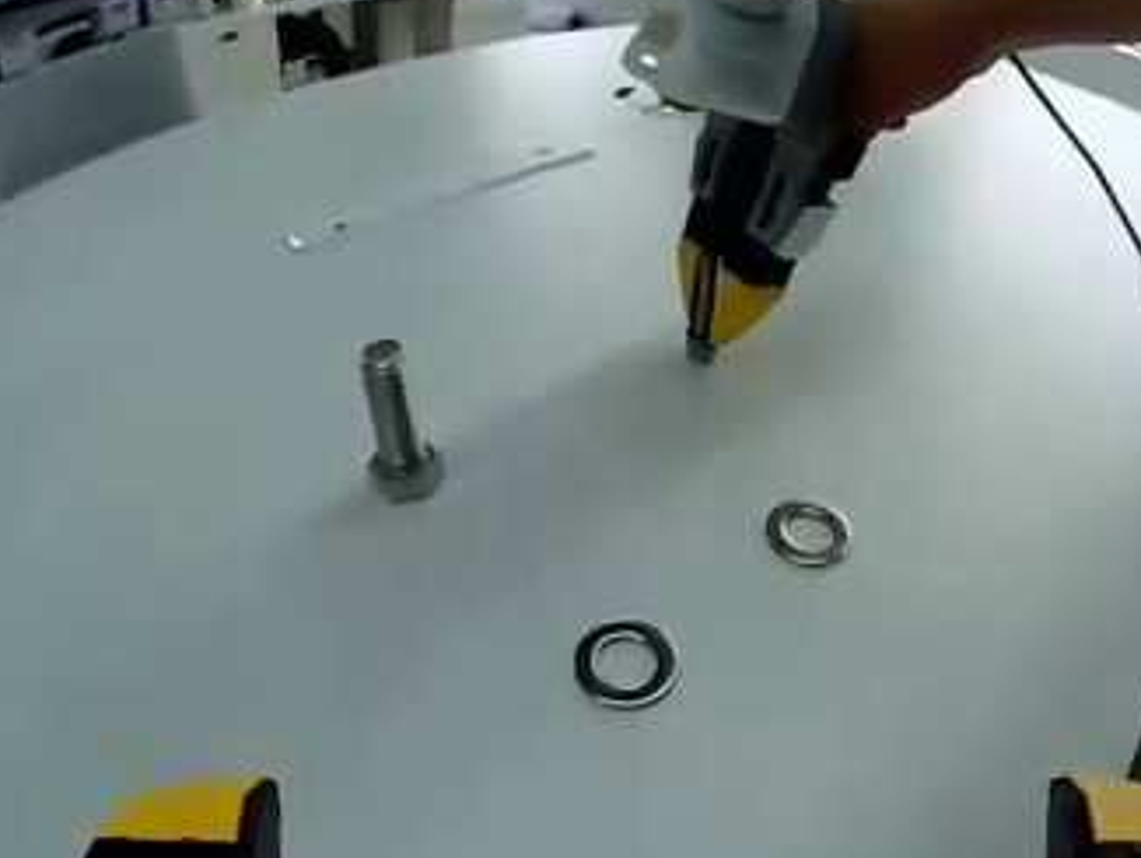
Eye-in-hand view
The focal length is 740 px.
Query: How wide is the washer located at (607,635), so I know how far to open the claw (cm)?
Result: 3.4
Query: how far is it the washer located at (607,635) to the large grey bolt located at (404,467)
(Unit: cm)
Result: 11.1
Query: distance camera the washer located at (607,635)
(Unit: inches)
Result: 10.0
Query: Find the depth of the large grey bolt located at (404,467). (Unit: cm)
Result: 29.4
